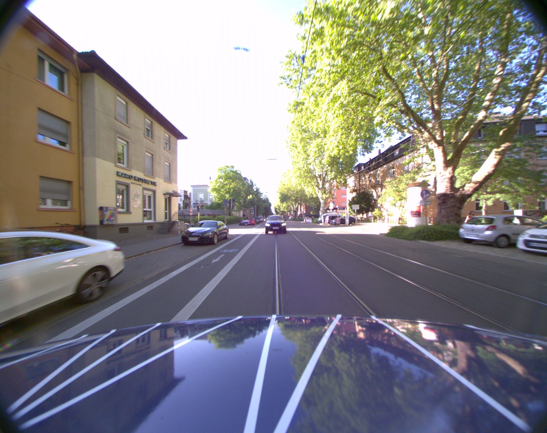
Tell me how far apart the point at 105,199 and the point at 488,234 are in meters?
20.1

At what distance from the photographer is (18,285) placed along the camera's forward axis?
8.83ft

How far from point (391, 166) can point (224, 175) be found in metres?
34.5

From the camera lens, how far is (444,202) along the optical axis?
11.9 metres

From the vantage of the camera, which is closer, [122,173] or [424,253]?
[424,253]

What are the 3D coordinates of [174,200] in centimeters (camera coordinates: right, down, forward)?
(-994, -183, 1911)

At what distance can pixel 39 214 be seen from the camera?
28.8 feet

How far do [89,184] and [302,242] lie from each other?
12.6m

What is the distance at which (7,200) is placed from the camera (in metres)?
7.76

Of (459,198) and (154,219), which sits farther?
(154,219)

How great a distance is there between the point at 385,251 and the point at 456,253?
9.52 feet

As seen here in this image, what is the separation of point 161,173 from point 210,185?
98.9 feet

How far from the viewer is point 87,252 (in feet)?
12.7

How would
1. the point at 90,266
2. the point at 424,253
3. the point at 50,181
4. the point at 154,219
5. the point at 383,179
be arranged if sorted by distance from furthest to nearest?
the point at 383,179, the point at 154,219, the point at 50,181, the point at 424,253, the point at 90,266

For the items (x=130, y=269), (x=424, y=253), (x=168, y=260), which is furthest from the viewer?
(x=424, y=253)

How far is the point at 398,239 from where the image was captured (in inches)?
513

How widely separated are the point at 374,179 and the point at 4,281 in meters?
49.8

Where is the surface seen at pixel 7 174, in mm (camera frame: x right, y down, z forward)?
(-10777, -1772, 7742)

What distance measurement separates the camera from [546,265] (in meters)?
6.48

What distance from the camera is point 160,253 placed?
923cm

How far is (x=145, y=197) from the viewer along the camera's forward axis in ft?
49.6

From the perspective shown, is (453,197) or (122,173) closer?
(453,197)

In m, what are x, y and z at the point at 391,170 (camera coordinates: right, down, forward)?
(22.79, -9.31, 37.56)
